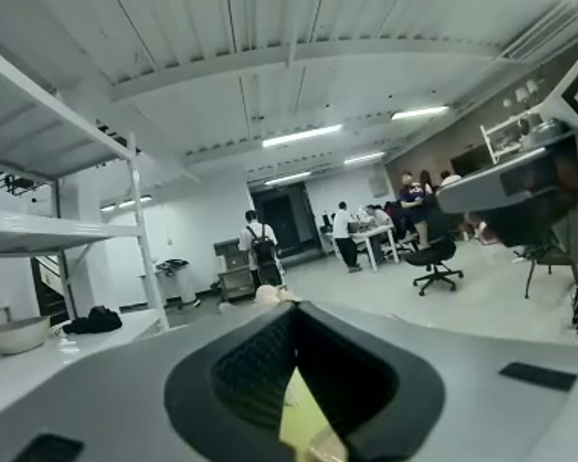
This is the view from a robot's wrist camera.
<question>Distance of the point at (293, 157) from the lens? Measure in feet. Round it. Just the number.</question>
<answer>15</answer>
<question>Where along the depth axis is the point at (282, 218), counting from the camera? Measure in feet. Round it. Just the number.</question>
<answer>16</answer>
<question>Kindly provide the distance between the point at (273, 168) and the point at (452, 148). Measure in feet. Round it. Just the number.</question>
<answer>13</answer>
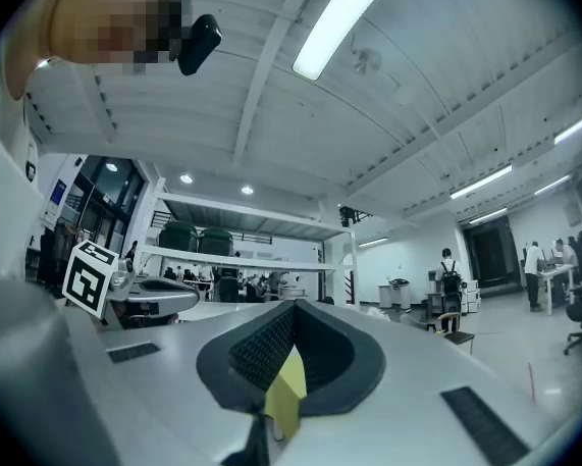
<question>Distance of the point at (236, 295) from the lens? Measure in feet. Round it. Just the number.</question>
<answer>7</answer>
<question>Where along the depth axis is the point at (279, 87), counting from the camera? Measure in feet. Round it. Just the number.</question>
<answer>4</answer>
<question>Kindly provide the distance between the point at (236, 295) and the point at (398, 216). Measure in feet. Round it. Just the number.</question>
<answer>12</answer>
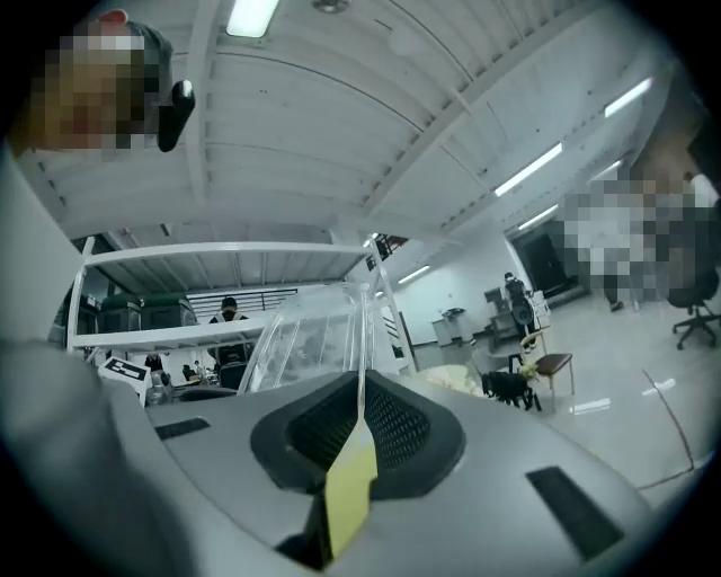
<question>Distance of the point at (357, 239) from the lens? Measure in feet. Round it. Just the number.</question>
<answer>6</answer>
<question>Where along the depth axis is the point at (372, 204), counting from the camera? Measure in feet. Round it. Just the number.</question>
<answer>7</answer>
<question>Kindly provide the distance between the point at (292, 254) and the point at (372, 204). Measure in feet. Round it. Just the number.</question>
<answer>5</answer>
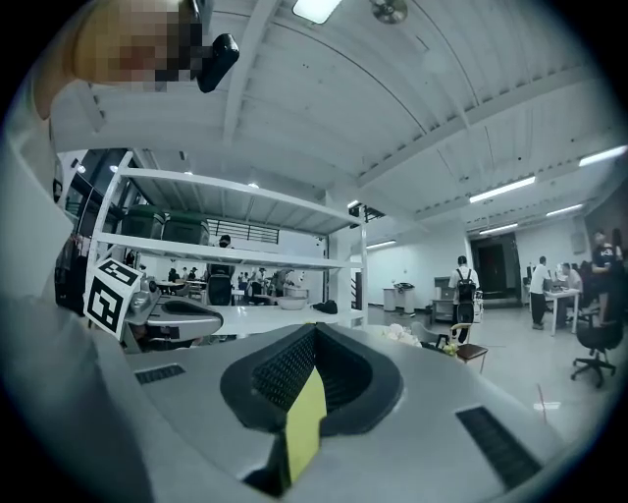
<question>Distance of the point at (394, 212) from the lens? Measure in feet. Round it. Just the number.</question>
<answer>9</answer>
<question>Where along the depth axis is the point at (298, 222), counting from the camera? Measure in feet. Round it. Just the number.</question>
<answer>5</answer>
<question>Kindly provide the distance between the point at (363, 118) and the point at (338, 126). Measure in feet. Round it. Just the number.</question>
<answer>1</answer>
